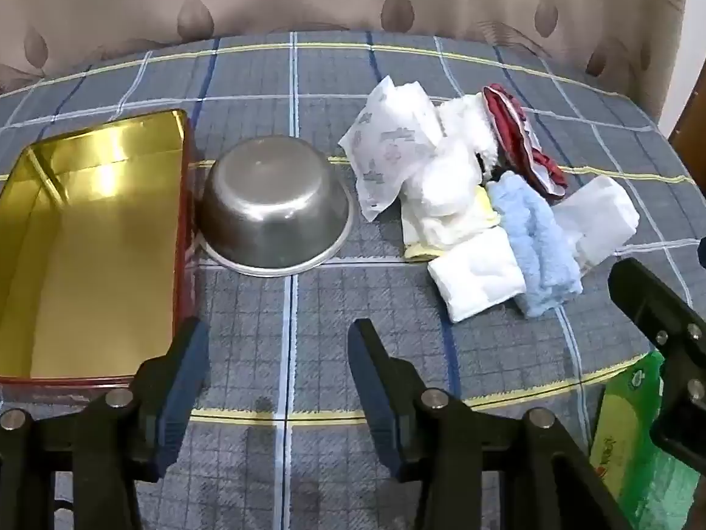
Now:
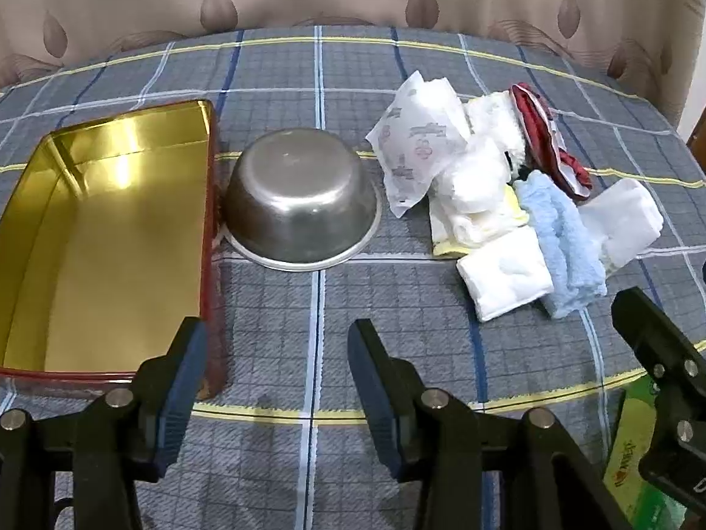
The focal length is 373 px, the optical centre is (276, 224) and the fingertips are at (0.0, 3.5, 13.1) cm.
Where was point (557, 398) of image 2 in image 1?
[533, 396]
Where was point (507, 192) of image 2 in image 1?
[478, 193]
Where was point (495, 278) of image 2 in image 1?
[466, 280]
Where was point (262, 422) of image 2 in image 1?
[238, 424]
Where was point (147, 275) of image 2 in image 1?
[127, 282]
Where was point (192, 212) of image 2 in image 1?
[170, 220]
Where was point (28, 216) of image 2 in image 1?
[12, 226]
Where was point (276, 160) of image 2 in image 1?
[248, 168]
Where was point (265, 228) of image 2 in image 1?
[238, 235]
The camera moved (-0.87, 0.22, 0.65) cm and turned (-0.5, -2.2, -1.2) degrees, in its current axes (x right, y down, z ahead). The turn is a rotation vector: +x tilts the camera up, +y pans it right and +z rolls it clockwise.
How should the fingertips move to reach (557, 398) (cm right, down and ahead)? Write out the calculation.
Match in image 1: (533, 396)
Lens distortion: too large to triangulate
Depth ≈ 16.8 cm
Right of the camera ≈ 18.0 cm
Down from the camera ≈ 11.1 cm
From the fingertips = (right, down, depth) - fingertips = (18.0, 11.1, 16.8) - (0.0, 3.5, 13.1) = (18.0, 7.6, 3.7) cm
Between the fingers? no
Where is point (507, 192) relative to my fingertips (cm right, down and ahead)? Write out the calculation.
Match in image 1: (478, 193)
Lens distortion: too large to triangulate
Depth ≈ 24.7 cm
Right of the camera ≈ 17.8 cm
Down from the camera ≈ -2.5 cm
From the fingertips = (right, down, depth) - fingertips = (17.8, -2.5, 24.7) - (0.0, 3.5, 13.1) = (17.8, -6.0, 11.6) cm
Between the fingers? no
